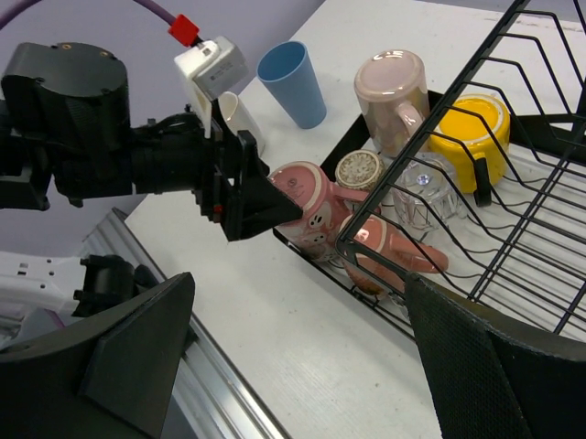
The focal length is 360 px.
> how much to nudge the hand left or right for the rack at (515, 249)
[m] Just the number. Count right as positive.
+0.250
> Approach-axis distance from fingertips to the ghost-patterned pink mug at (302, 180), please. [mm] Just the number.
220
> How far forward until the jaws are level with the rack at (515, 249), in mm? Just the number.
161
